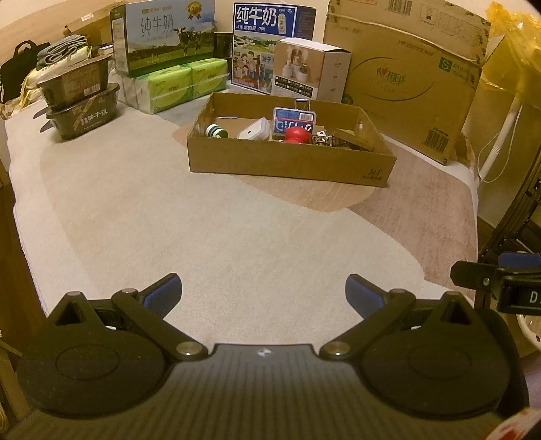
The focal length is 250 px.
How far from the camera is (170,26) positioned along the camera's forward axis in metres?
0.470

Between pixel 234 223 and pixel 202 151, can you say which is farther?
pixel 202 151

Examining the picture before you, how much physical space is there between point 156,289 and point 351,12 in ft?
2.145

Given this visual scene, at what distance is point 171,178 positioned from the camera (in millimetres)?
373

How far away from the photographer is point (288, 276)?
274 millimetres

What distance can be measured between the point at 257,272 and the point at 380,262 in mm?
157

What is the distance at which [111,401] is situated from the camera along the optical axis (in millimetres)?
35

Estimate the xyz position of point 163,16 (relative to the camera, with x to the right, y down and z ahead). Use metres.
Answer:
(-0.244, -0.481, 0.435)

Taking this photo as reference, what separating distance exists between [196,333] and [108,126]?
20.87 inches

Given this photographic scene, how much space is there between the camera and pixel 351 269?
28.5cm

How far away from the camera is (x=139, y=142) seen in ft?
1.458

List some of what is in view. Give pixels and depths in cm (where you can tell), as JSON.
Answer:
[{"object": "shallow cardboard tray", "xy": [287, 166], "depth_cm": 37.6}, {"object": "small green-and-white bottle", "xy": [216, 131]}, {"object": "small white box", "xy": [309, 69], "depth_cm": 46.1}, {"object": "white lidded container", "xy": [254, 130], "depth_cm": 40.2}, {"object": "rug", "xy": [203, 237], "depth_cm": 30.1}, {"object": "large cardboard box", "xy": [406, 78], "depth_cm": 44.2}]

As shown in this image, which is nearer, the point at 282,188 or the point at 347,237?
the point at 347,237

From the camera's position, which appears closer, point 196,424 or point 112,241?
point 196,424

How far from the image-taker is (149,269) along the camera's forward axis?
260 millimetres

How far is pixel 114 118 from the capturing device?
52.4 centimetres

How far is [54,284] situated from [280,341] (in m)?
0.275

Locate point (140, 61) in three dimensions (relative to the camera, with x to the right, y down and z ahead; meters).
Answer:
(-0.299, -0.370, 0.475)
